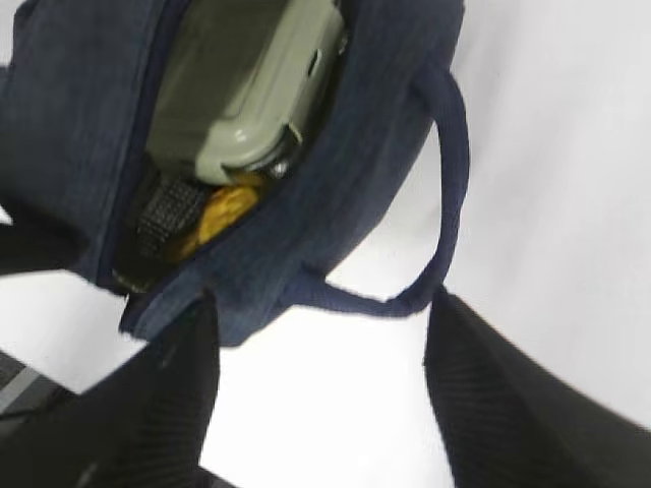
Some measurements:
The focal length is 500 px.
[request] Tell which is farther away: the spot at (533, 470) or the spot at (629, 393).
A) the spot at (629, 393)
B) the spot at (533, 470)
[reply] A
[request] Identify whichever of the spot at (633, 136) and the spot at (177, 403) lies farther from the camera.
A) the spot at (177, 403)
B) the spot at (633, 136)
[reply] B
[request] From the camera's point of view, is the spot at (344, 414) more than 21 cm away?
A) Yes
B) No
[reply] A
